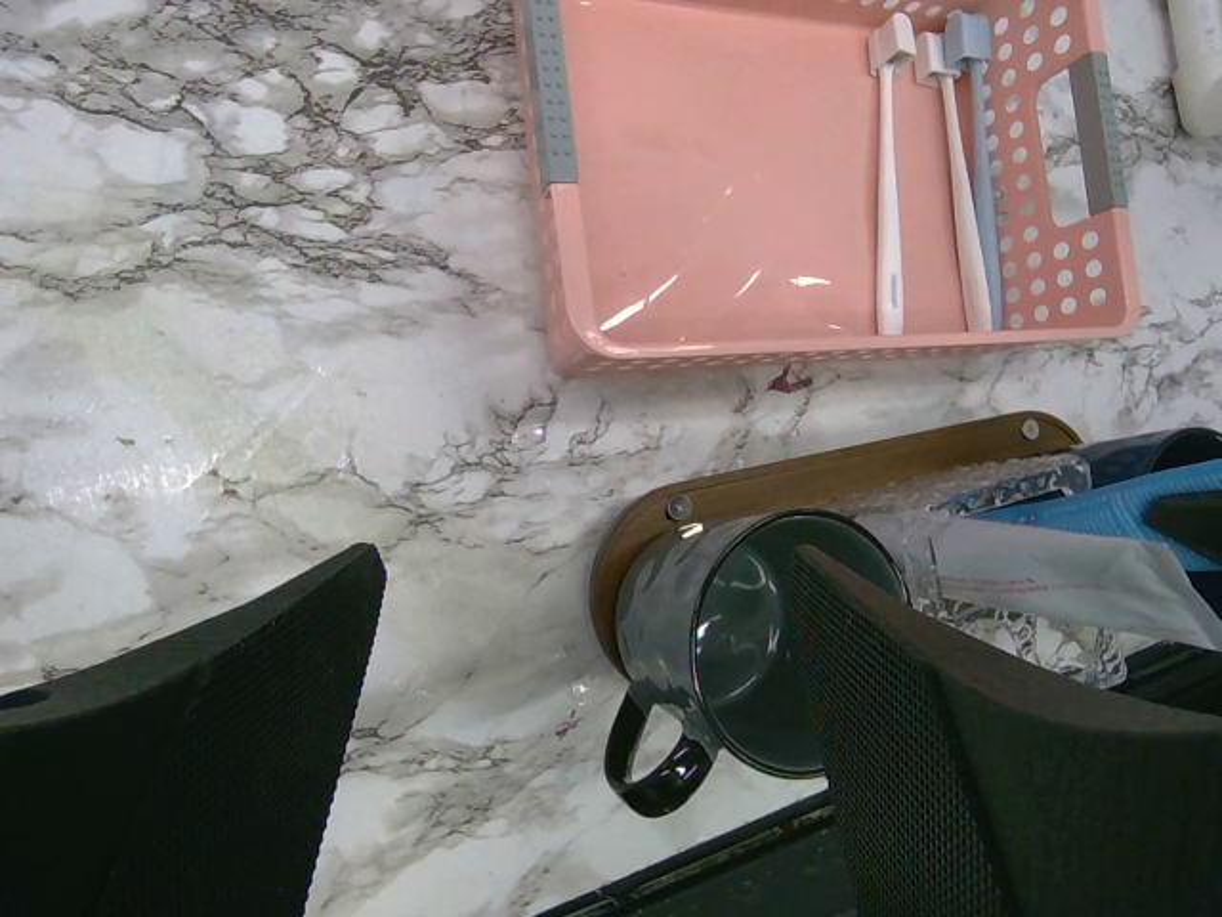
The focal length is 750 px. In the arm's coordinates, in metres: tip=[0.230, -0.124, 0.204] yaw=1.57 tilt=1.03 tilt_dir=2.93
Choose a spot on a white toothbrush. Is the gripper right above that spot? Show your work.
White toothbrush: at (892, 42)
Spot straight below the gripper: (454, 561)
Offset right in the picture ≈ 0.223 m
Offset up in the picture ≈ 0.281 m
Picture right, in the arm's axes = (cos(yaw), sin(yaw)) = (cos(1.57), sin(1.57)) = (0.001, 1.000)
Picture up, in the arm's axes = (-sin(yaw), cos(yaw)) = (-1.000, 0.001)
Move = offset right × picture right + offset up × picture up = 0.223 × (0.001, 1.000) + 0.281 × (-1.000, 0.001) = (-0.281, 0.223) m
Goal = tip + move = (0.230, -0.124) + (-0.281, 0.223) = (-0.051, 0.099) m
Length of the move = √((-0.281)² + 0.223²) = 0.359 m
Lined up (within 0.02 m)? 0.359 ≥ 0.02, so no
